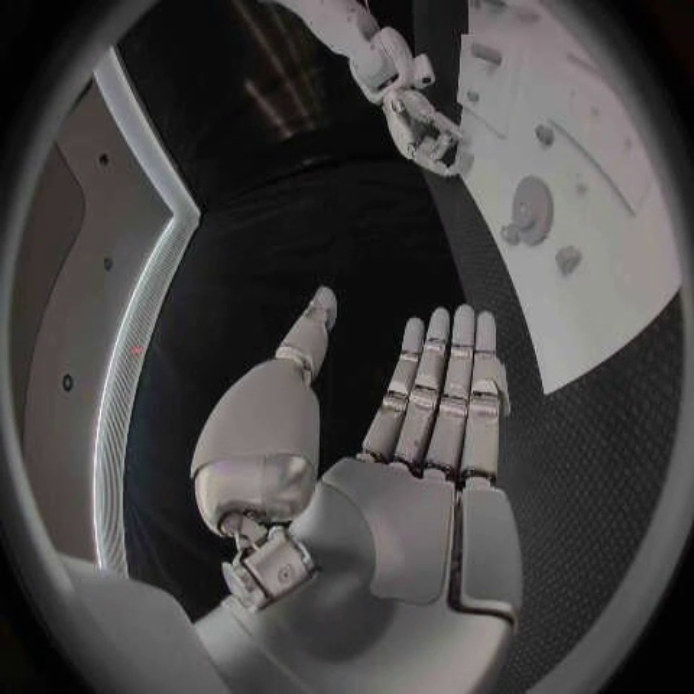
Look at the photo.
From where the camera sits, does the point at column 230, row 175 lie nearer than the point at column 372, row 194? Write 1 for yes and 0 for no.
0
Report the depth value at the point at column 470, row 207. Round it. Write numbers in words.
Thirty centimetres
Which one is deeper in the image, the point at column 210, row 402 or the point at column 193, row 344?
The point at column 193, row 344
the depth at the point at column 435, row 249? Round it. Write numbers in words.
Eighty-two centimetres
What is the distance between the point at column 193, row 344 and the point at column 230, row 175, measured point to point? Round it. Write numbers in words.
One hundred sixteen centimetres
